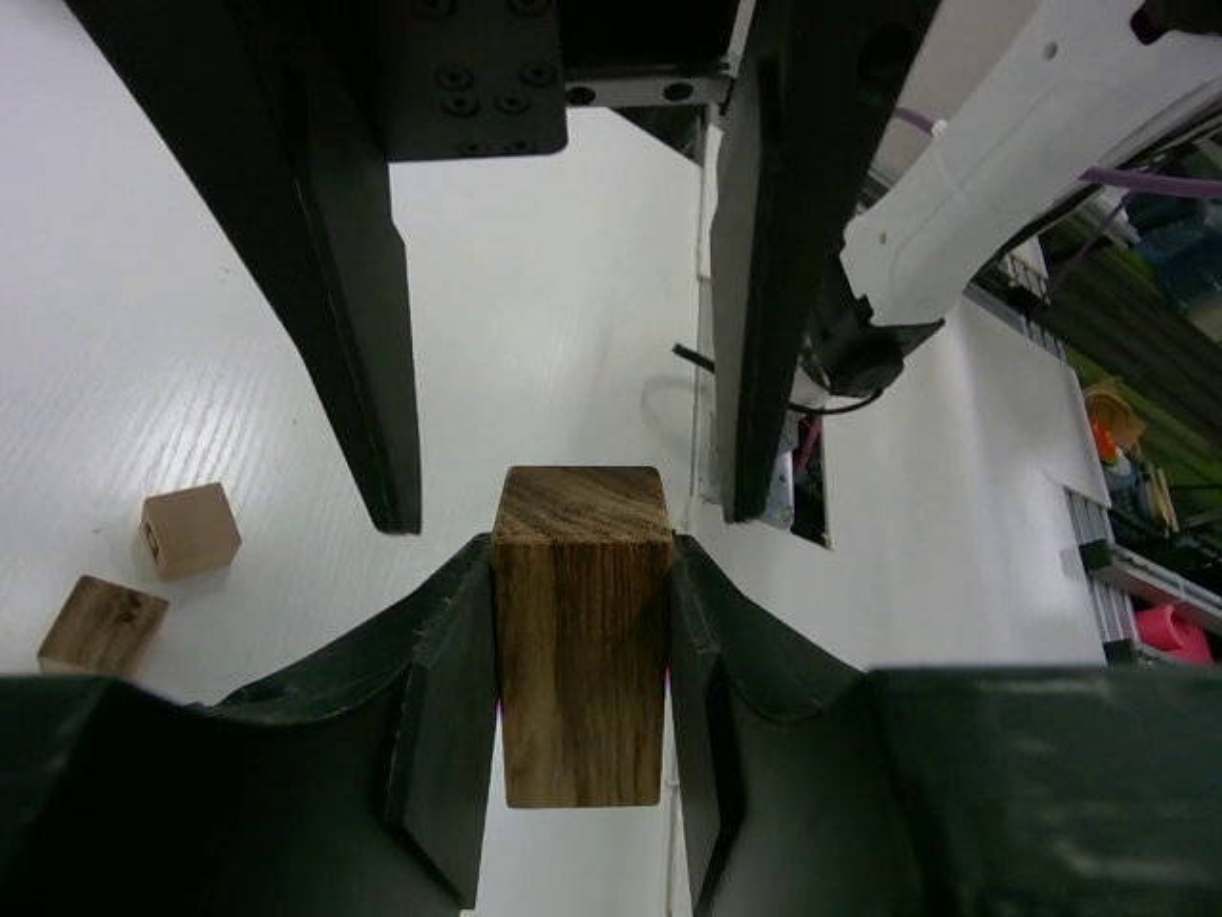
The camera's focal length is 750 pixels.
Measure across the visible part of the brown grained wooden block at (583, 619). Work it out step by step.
True size ≈ 6.5 cm
Edge pixels: (583, 467), (583, 807)
Size in the image = 807 − 467 = 340 px
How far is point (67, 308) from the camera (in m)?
0.344
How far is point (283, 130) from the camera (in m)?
0.098
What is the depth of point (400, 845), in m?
0.075
